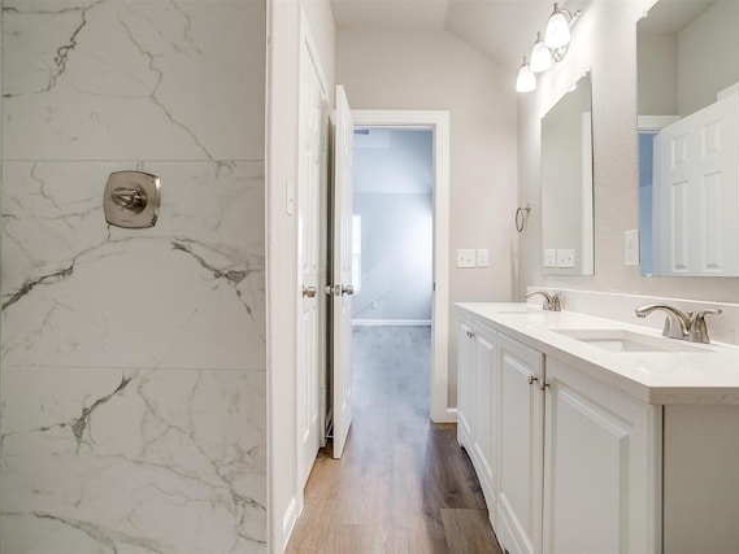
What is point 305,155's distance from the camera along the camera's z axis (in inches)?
66.2

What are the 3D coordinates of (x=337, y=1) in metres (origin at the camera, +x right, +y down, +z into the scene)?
(-0.18, -1.56, 2.20)

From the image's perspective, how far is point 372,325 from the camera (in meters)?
7.15

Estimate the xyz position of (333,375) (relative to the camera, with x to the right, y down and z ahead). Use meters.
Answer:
(-0.20, 0.55, 2.15)

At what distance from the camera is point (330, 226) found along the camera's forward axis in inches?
94.5

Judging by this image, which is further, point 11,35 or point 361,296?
point 361,296

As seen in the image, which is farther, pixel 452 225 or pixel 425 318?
pixel 425 318

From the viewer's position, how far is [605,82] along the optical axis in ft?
4.91

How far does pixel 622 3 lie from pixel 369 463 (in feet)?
7.27

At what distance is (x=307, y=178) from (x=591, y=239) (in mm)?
1240

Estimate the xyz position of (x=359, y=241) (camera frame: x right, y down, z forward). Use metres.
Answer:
(-0.18, -0.65, 7.14)

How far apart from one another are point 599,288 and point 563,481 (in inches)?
36.5

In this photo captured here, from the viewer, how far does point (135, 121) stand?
0.83 m

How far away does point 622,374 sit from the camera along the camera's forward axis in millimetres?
625

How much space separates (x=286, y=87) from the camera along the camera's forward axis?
51.9 inches

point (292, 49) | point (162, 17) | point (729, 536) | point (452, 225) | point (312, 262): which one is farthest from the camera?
point (452, 225)

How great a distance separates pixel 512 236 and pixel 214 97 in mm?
2059

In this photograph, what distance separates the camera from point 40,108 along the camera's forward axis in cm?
83

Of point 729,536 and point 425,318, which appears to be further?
point 425,318

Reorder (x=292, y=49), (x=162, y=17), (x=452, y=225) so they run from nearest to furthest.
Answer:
(x=162, y=17)
(x=292, y=49)
(x=452, y=225)

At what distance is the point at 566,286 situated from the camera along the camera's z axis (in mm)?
1821

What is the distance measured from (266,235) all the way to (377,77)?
2.01 meters

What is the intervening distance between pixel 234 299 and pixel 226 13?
59cm
